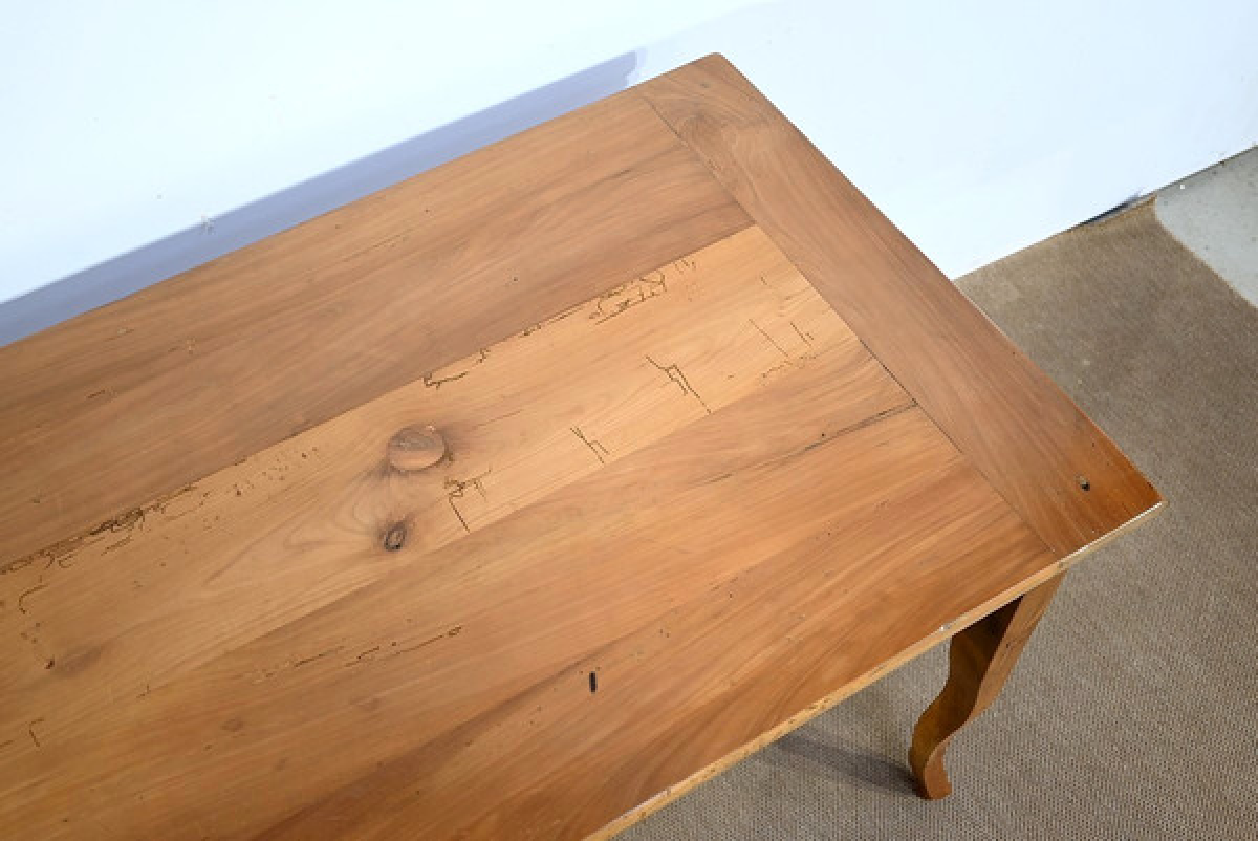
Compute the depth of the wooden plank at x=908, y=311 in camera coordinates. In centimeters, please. 219.1cm, roughly.
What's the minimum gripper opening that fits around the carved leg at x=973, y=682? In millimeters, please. 78mm or so.
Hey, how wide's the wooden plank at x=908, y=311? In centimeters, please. Around 12.7cm across.
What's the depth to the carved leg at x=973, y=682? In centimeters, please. 239.6cm from the camera.
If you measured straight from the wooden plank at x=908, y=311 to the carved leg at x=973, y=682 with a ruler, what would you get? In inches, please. My estimate is 21.8in.
